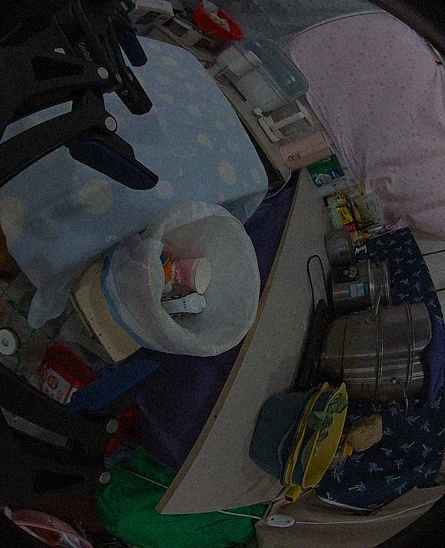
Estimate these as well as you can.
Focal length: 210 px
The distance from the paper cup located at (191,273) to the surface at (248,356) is 21.7 centimetres.
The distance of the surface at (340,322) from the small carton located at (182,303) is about 43.1 centimetres.
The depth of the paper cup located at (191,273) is 46.4 centimetres.
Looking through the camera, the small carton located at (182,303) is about 45.1 centimetres away.
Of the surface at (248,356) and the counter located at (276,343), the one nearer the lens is the surface at (248,356).
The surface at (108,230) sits 25.6 centimetres from the camera.
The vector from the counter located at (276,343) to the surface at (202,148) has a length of 44.9 centimetres.
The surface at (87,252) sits 23.4 centimetres from the camera.
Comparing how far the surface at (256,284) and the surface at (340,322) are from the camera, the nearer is the surface at (256,284).
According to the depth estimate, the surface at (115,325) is 44.4 centimetres from the camera.
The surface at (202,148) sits 40.8 centimetres from the camera.
